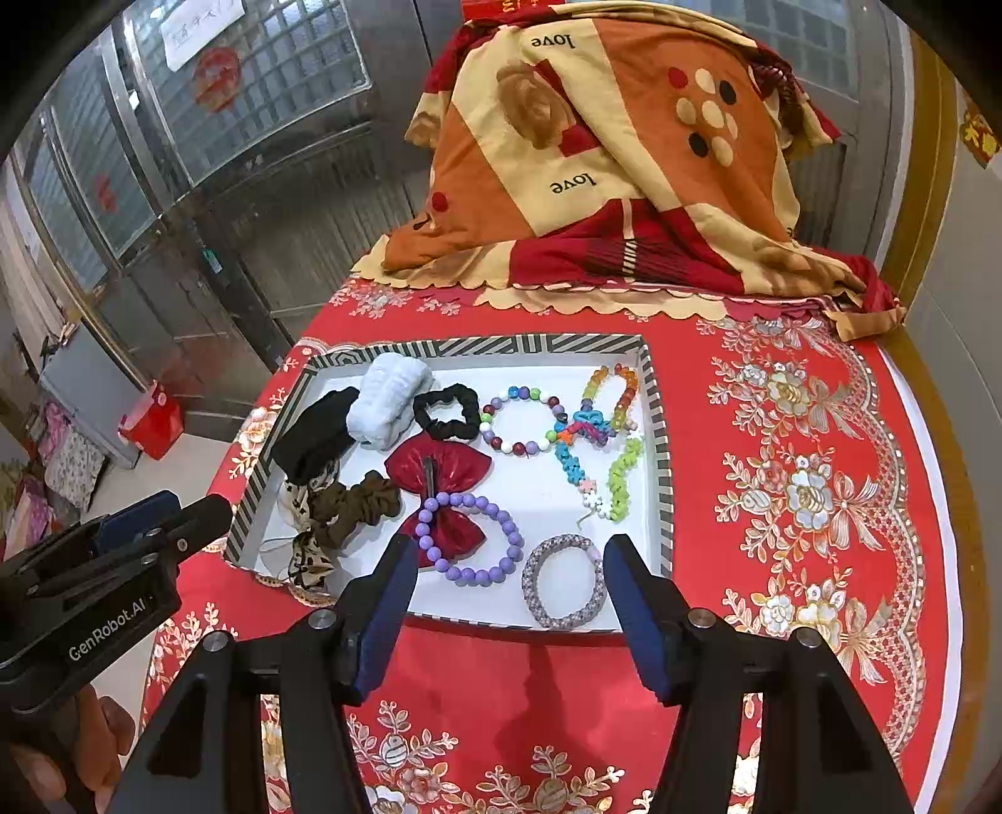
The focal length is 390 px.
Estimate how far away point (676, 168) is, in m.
0.35
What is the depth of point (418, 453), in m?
0.29
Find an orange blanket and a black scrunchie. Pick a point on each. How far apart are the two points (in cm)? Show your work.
Orange blanket: at (620, 142), depth ≈ 34.6 cm
Black scrunchie: at (468, 427), depth ≈ 30.0 cm
Difference in the image plane ≈ 39.1 cm
Depth difference = 34.6 - 30.0 = 4.6 cm
Distance = sqrt(difference in the image plane^2 + depth difference^2) = sqrt(39.1^2 + 4.6^2) = 39.4 cm
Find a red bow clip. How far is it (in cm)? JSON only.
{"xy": [461, 468], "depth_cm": 28.1}
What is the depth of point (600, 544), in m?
0.24
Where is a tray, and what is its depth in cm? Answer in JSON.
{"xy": [533, 490], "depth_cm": 27.4}
